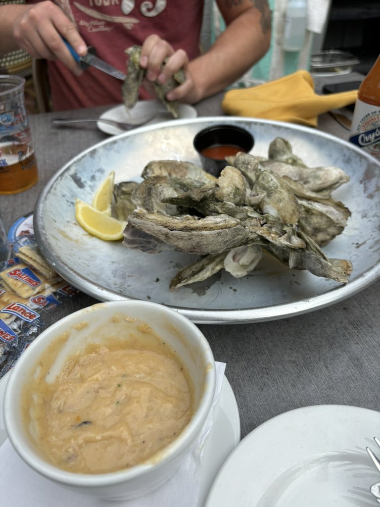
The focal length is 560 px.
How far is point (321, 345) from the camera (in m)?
0.618
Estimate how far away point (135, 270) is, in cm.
67.0
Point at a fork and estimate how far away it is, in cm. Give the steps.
Location: (106, 120)
Edge pixels: (51, 121), (156, 115)
Span in the image = √((156 − 51)² + (121 − 115)²) = 105 px
Physical span ≈ 17.9 cm
Depth = focal length × physical span / span in the image = 560 × 17.9 / 105 = 95.5 cm
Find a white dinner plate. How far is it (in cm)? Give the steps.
Location: (141, 113)
Edge pixels: (98, 122), (196, 109)
Span in the image = √((196 − 98)² + (122 − 109)²) = 99 px
Physical span ≈ 17.2 cm
Depth = focal length × physical span / span in the image = 560 × 17.2 / 99 = 97.3 cm
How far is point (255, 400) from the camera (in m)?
0.579
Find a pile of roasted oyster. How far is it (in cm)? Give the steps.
Location: (237, 214)
Edge pixels: (116, 210), (347, 216)
Span in the image = √((347 − 116)² + (216 − 210)²) = 231 px
Physical span ≈ 26.2 cm
Depth = focal length × physical span / span in the image = 560 × 26.2 / 231 = 63.5 cm
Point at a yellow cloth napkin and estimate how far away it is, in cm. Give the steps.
Location: (286, 100)
Edge pixels: (222, 102), (356, 99)
Span in the image = √((356 − 222)² + (102 − 99)²) = 134 px
Physical span ≈ 22.3 cm
Depth = focal length × physical span / span in the image = 560 × 22.3 / 134 = 93.2 cm
